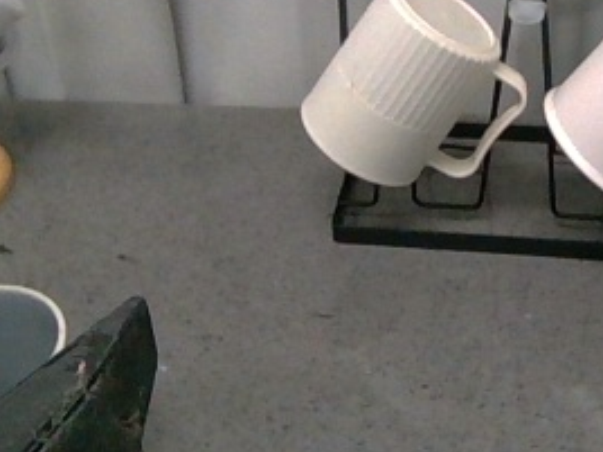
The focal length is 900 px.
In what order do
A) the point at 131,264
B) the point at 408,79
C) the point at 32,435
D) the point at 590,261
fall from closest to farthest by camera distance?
the point at 32,435 → the point at 408,79 → the point at 590,261 → the point at 131,264

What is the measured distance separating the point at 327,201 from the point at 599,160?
19.9 cm

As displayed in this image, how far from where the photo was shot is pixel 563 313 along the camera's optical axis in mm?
498

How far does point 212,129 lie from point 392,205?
0.17 meters

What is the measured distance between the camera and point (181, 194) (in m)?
0.62

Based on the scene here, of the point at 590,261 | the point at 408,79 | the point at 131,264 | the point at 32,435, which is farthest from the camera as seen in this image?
the point at 131,264

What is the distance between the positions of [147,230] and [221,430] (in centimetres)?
17.6

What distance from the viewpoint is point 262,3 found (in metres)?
0.66

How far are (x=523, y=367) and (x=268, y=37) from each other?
13.00 inches

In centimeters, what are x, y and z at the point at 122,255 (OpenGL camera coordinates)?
(-10.8, -1.6, -57.7)

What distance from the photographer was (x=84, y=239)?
1.946 ft

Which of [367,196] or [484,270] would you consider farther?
[367,196]

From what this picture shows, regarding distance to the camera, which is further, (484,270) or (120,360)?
(484,270)

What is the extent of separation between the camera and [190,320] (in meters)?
0.53

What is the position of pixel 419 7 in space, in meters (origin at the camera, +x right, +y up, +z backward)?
(0.064, 0.120, -0.480)

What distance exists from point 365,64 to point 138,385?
0.40 metres

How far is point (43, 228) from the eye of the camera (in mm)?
606

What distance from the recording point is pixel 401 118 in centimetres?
48.3

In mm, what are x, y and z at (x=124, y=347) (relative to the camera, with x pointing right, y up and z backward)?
(-17, -12, -95)

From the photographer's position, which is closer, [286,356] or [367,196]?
[286,356]

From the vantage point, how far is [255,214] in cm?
59.7

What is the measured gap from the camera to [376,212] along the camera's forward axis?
1.906 ft
